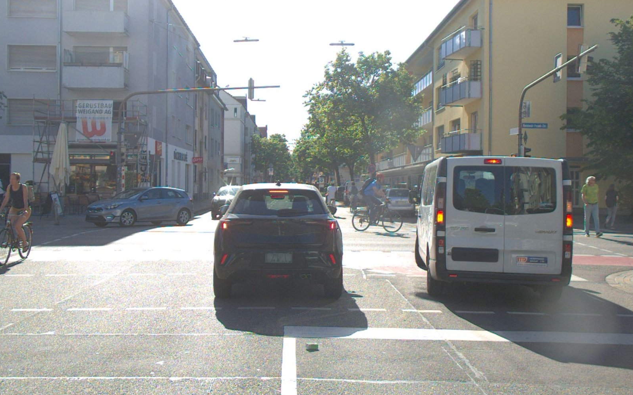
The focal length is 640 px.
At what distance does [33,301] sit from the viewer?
8.42 meters

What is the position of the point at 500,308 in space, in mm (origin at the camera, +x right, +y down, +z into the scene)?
(2389, 1380, 8427)

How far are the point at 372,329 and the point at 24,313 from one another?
165 inches

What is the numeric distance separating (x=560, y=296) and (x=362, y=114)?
3319 centimetres

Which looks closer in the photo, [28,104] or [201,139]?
[28,104]

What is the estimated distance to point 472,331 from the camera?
7.02 metres

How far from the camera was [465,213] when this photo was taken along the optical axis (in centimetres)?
859

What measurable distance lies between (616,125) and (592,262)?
21.3m

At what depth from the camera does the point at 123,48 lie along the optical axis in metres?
34.9

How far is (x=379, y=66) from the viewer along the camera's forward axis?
4442 cm

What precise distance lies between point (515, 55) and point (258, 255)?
102 ft

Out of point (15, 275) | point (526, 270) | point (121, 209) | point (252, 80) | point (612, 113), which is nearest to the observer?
point (526, 270)

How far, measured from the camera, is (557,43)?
3575cm

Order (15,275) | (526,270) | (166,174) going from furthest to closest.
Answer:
(166,174)
(15,275)
(526,270)

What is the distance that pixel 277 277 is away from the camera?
27.0ft

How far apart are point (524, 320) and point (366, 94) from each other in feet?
114

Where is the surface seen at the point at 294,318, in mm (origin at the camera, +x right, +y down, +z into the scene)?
(-260, 1357, 7582)

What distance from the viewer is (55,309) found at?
25.8ft

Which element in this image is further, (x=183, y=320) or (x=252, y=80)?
(x=252, y=80)

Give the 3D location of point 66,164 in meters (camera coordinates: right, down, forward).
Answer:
(-11.90, -1.49, 30.27)

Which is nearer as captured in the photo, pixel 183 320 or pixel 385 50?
pixel 183 320

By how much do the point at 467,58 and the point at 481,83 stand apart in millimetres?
3646

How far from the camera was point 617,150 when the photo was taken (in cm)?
3067
